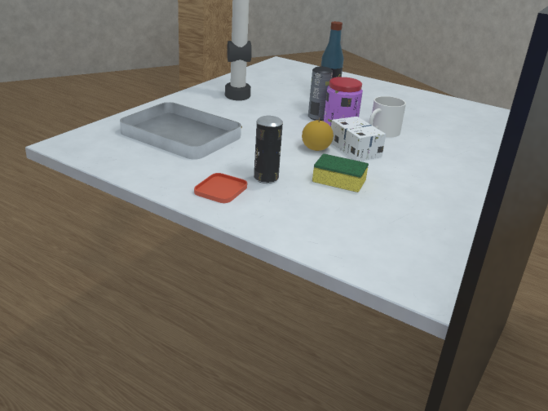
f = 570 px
Prompt: Give me the direct distance from the mug at (x=388, y=115) to the box at (x=357, y=139). Report lengths in metres. Return JSON.
Response: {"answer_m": 0.18}

Prompt: How do the mug at (x=388, y=115) and the can at (x=267, y=148) compare, which is closer to the camera? Return JSON.
Response: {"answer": "can"}

Prompt: Is the separation between the spot at (x=338, y=96) and the camera under 1 m? Return JSON.
Response: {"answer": false}

Prompt: Tell me the distance from the camera to the box at (x=357, y=139). Report lengths in metres. Return JSON.
Response: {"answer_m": 1.29}

Prompt: Please verify whether the lens is less than 2 m from the spot at (x=488, y=242). Return JSON.
Response: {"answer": true}

Prompt: Judging from the image, how far is the can at (x=267, y=148) from the spot at (x=128, y=285)? Report lengths in metres. Return JSON.
Response: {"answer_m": 1.10}

Prompt: How far is it from the spot at (x=488, y=242) over to the spot at (x=246, y=145)? Report lengths in metres. Return JSON.
Response: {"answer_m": 0.73}

Prompt: Please tell me the depth of the spot at (x=262, y=121) as seen from the camera. Report lengths in metres. Return JSON.
Response: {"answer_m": 1.13}

